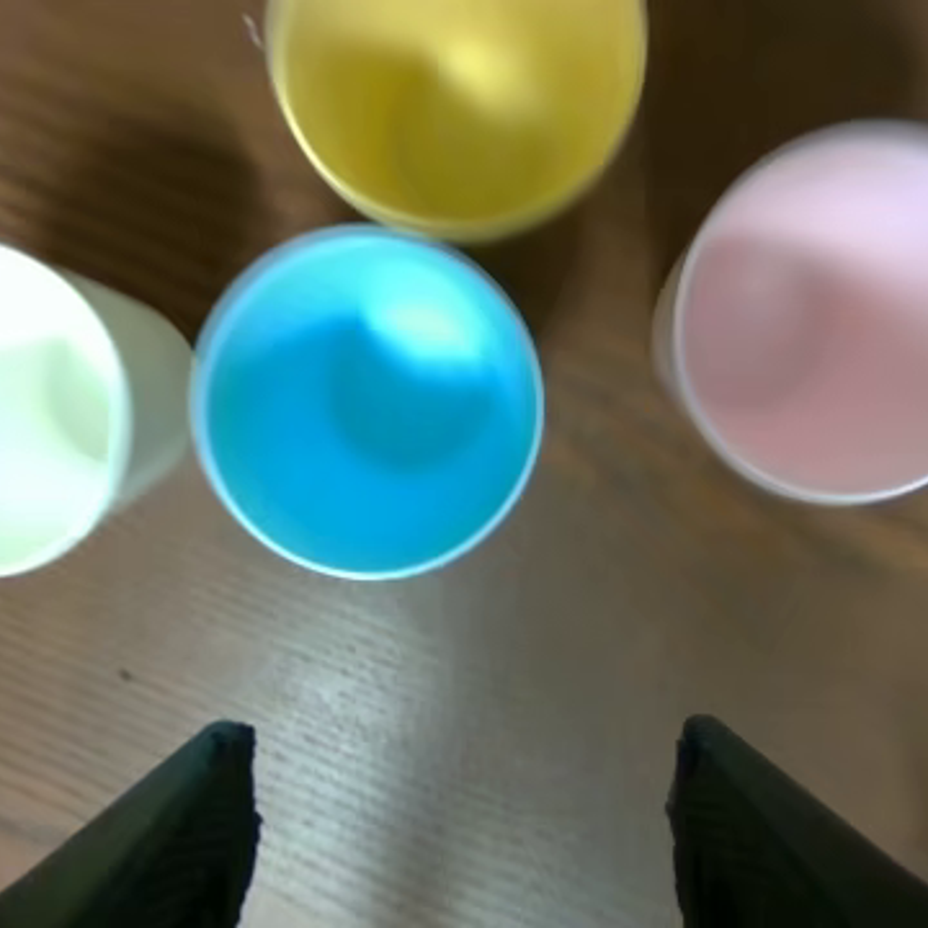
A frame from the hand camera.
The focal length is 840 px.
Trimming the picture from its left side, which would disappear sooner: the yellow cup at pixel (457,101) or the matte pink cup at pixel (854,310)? the yellow cup
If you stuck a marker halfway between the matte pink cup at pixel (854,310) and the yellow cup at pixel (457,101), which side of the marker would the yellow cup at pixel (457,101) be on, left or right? left
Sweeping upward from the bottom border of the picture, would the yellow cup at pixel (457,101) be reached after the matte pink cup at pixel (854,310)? yes
